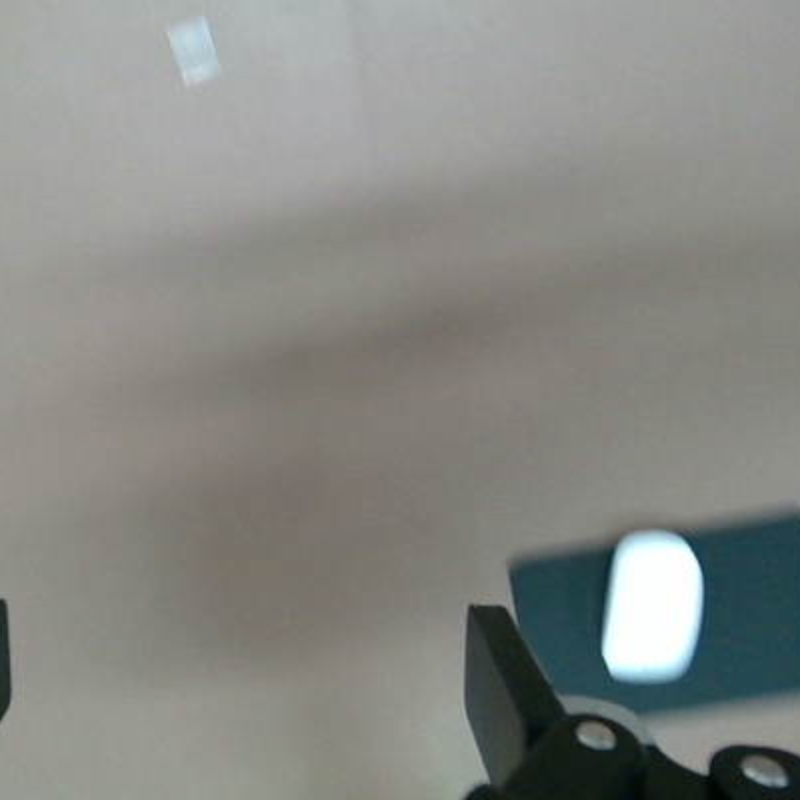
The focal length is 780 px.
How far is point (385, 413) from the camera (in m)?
0.518
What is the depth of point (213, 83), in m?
0.461
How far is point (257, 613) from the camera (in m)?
0.570
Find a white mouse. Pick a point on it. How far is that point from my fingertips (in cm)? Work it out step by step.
Where the fingertips would meet: pixel (239, 621), depth ≈ 16.4 cm
White mouse: pixel (657, 579), depth ≈ 53.0 cm
Forward = object depth − fingertip depth = 53.0 − 16.4 = 36.6 cm
Right of the fingertips ≈ 26.4 cm
Down from the fingertips ≈ 11.0 cm
Straight-line distance = √(forward² + right² + down²) = √(36.6² + 26.4² + 11.0²) = 46.4 cm
